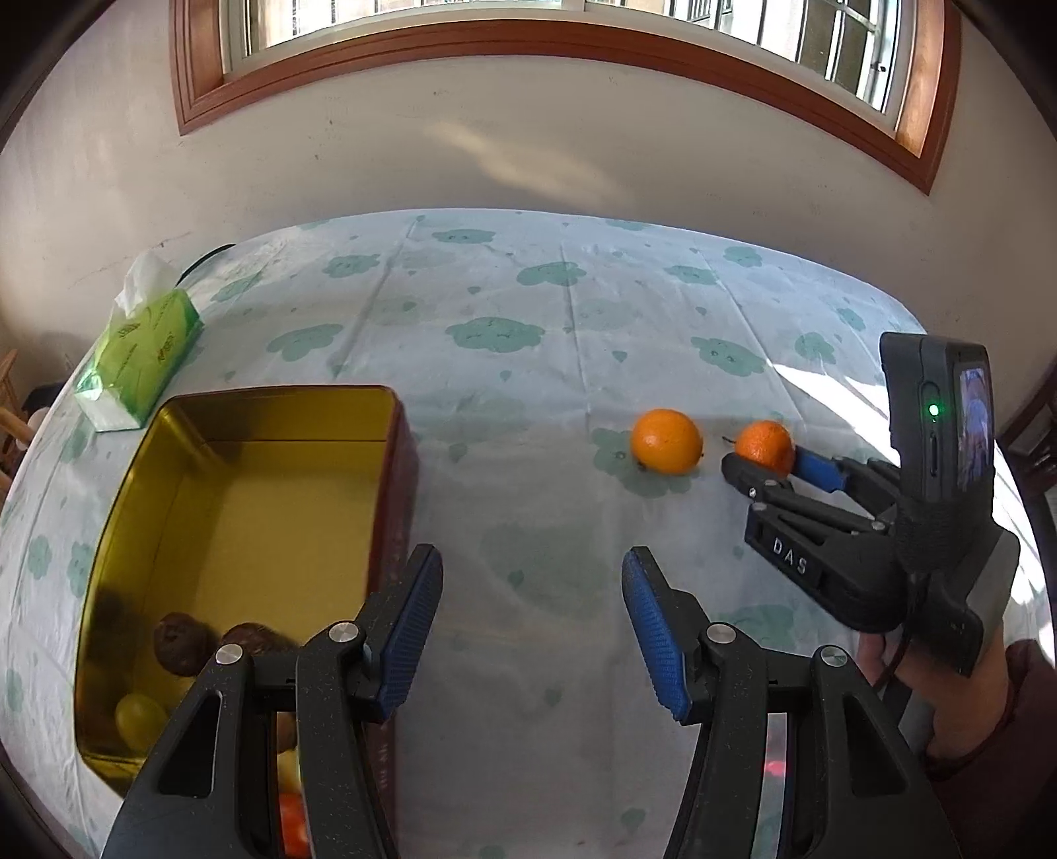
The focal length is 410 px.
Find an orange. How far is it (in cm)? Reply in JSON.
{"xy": [666, 439], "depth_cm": 20.8}
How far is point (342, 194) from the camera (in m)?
0.577
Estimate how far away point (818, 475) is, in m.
0.193
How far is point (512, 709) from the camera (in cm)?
14.9
